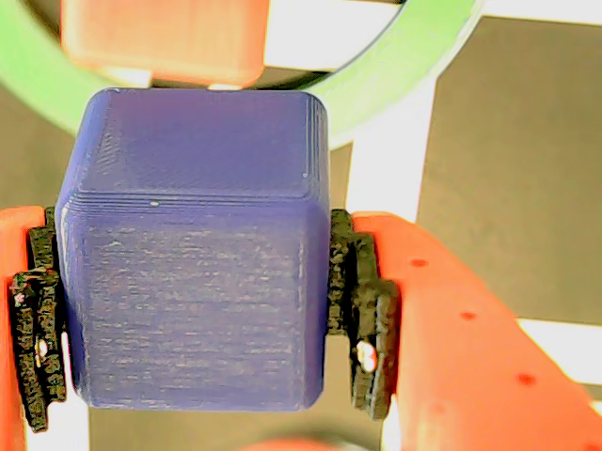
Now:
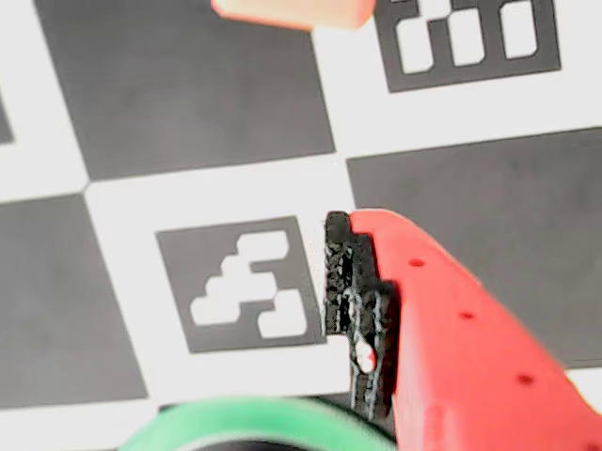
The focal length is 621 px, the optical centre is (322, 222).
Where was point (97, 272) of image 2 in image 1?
out of view
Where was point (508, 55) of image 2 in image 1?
out of view
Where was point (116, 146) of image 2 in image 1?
out of view
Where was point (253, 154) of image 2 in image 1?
out of view
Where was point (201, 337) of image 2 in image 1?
out of view
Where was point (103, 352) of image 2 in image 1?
out of view
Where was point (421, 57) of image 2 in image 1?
out of view
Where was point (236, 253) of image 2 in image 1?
out of view
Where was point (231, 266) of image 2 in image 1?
out of view
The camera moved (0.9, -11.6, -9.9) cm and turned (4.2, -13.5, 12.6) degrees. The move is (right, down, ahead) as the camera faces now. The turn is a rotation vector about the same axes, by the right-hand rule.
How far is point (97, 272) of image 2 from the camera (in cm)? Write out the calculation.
Match in image 1: out of view, so can't triangulate
Estimated depth ≈ 15.7 cm
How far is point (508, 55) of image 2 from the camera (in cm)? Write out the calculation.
Match in image 1: out of view, so can't triangulate
Estimated depth ≈ 12.2 cm
